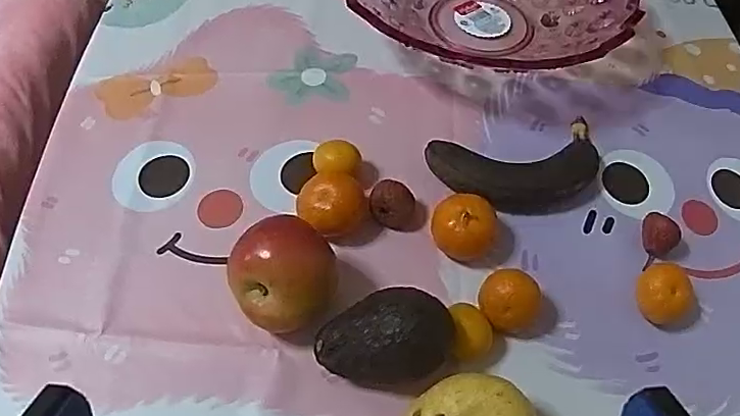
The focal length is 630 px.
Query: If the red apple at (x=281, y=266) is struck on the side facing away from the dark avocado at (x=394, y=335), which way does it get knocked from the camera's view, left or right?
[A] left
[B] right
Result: [B]
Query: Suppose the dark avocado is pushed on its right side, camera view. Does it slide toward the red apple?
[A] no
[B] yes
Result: [B]
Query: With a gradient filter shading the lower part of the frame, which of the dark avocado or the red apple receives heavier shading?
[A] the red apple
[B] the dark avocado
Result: [B]
